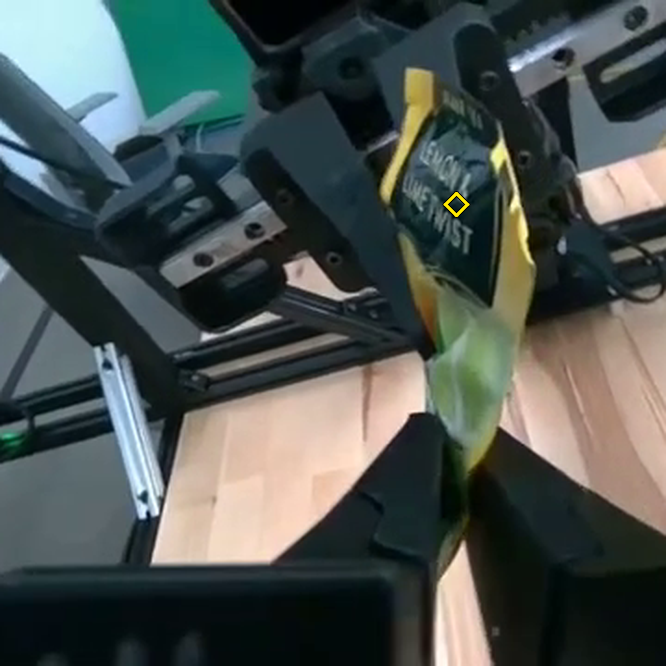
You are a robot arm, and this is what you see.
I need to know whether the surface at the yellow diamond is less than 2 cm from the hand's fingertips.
No.

